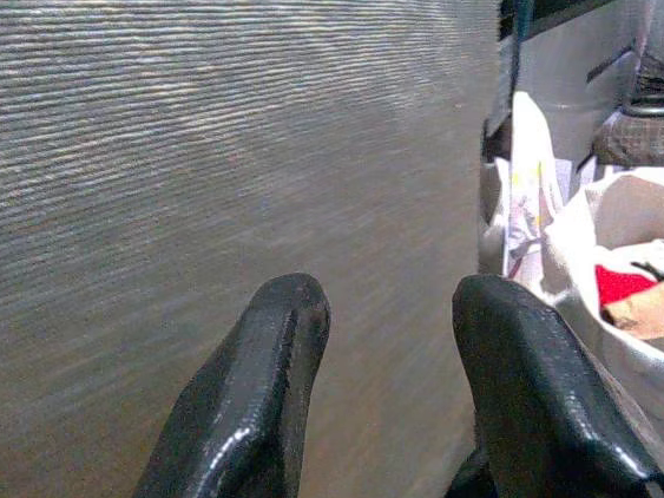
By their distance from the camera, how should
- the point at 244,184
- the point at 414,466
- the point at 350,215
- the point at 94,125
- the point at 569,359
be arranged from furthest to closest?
the point at 414,466 > the point at 350,215 > the point at 244,184 > the point at 94,125 > the point at 569,359

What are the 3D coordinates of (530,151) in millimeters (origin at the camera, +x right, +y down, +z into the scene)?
(296, -144, 690)

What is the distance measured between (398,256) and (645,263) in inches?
15.91

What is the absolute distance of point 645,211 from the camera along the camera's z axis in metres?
0.540

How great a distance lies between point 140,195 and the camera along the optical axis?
0.362 ft

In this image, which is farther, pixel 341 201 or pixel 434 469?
pixel 434 469

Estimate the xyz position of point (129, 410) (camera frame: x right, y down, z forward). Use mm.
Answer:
(-51, 41, 121)

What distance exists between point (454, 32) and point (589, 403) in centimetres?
19.5

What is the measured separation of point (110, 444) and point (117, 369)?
0.020 metres

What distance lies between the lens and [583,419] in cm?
5.6

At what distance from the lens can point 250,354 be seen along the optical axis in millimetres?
69

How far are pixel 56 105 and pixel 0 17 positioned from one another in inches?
0.65

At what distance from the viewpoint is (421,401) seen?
26.3 cm

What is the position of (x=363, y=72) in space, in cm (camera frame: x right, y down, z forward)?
(1.1, -6.1, 16.4)

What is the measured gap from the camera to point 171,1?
0.354 feet

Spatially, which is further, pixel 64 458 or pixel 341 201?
pixel 341 201

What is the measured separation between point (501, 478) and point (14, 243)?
3.91 inches

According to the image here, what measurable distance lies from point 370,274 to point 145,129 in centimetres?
11.0

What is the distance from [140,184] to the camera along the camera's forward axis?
11.0cm

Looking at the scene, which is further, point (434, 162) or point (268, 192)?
point (434, 162)

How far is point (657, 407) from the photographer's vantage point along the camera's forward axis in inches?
12.61

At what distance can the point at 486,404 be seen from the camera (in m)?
0.081

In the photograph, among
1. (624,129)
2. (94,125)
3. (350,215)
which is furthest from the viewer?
(624,129)
